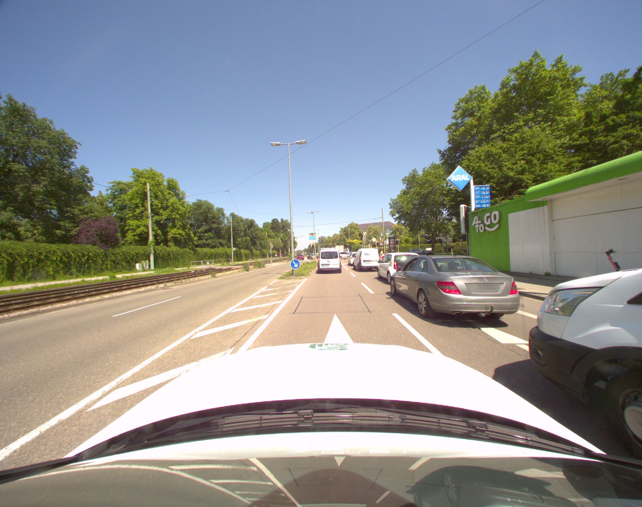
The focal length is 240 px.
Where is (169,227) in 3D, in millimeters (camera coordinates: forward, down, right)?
(35786, -3551, -23211)

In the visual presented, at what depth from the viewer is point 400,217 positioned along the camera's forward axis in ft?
179

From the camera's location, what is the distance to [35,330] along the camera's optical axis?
5.42 m

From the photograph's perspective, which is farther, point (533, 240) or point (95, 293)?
point (95, 293)

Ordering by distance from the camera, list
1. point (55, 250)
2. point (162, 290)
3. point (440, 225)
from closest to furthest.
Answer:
point (162, 290)
point (55, 250)
point (440, 225)

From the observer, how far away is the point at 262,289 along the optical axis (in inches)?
414

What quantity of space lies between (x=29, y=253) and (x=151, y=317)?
19.9 metres

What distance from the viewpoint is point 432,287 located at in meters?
5.17

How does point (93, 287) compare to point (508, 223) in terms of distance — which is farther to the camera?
point (93, 287)

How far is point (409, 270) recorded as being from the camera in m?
7.18

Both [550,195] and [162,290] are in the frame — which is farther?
[162,290]

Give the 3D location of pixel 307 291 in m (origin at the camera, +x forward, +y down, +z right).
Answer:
(9.56, 1.55, -0.71)

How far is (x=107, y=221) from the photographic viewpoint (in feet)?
79.3

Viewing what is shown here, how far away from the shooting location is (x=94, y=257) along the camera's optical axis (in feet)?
72.4

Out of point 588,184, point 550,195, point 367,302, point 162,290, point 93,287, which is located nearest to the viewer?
point 367,302

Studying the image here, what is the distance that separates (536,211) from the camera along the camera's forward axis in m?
11.2

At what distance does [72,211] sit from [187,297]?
24.1 meters

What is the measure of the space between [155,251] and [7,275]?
46.9ft

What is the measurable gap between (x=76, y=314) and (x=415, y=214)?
61.2 metres

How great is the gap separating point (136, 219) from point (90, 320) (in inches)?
1479

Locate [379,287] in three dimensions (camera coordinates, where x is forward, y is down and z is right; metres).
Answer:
(10.24, 1.48, 2.31)

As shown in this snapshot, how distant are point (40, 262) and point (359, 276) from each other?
2349 centimetres

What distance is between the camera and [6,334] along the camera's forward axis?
5368mm
